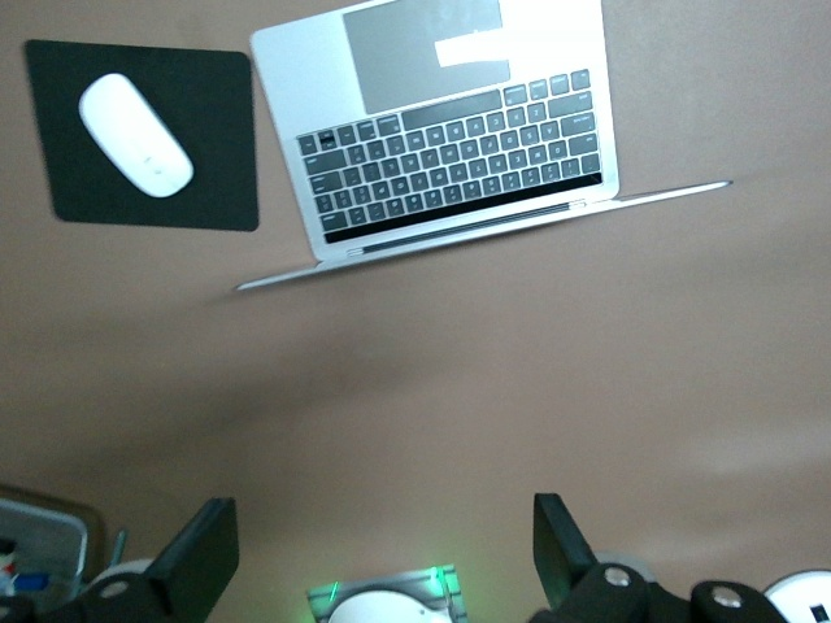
* **the laptop left/right from fingers:** right: 0.028 m
* **remaining stroke from fingertips to the laptop:** 0.315 m
